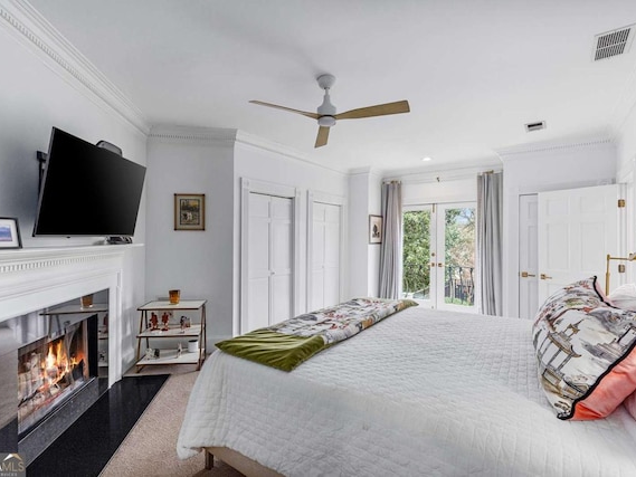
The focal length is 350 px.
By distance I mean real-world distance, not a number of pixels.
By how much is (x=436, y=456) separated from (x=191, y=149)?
3429 mm

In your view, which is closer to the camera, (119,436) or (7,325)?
(7,325)

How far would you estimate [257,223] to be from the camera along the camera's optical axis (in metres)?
4.10

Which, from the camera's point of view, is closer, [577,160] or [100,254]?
[100,254]

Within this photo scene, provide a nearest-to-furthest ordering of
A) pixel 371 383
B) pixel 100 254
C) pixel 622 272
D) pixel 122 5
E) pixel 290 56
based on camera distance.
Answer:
1. pixel 371 383
2. pixel 122 5
3. pixel 290 56
4. pixel 100 254
5. pixel 622 272

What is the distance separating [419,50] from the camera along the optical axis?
2.11 meters

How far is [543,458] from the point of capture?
40.2 inches

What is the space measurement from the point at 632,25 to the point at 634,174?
1.43 metres

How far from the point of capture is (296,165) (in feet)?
15.1

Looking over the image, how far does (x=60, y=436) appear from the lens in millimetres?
2161

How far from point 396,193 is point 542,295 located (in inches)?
98.1

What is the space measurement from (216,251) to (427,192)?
11.3 ft

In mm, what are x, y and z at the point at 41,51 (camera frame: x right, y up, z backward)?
(-1613, 1090, -2004)

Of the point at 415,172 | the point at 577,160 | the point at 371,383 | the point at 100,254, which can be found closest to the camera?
the point at 371,383

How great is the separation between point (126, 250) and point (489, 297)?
14.7ft

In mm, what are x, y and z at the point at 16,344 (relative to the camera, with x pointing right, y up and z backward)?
(-1640, -576, -1861)

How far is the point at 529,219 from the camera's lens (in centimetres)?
432

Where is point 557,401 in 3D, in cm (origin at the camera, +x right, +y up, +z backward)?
(81, -55, -120)

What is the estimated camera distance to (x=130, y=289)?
10.7 feet

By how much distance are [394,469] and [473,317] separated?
63.5 inches

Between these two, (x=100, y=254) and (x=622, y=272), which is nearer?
(x=100, y=254)

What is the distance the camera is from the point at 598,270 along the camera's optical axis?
359cm

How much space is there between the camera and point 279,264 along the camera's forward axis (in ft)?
14.5
